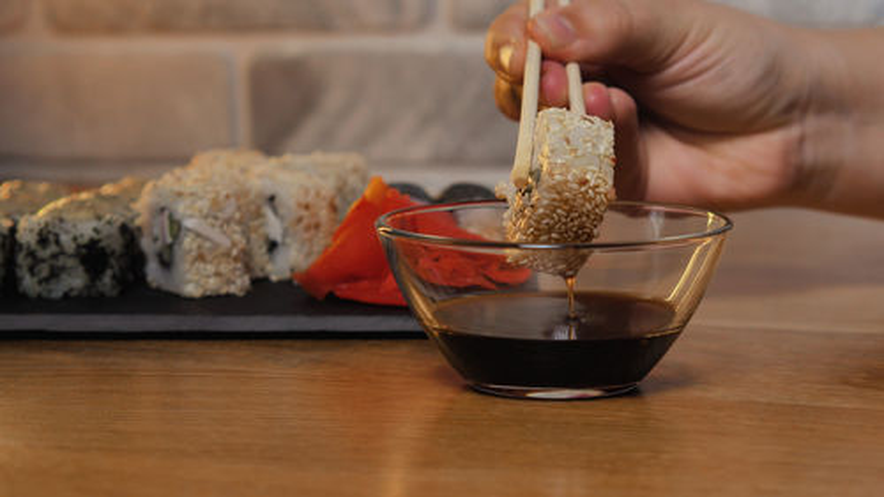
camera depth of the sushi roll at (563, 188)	39.5 cm
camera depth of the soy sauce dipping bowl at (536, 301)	42.5 cm
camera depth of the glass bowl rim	45.6 cm
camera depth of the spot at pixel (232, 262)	55.4 cm
